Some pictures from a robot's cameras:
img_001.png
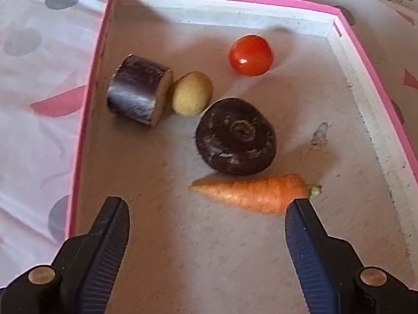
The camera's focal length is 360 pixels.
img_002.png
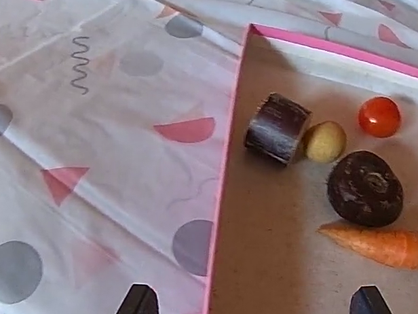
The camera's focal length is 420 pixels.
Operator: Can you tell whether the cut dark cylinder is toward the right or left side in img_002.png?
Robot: right
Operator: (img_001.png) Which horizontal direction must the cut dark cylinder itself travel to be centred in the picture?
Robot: right
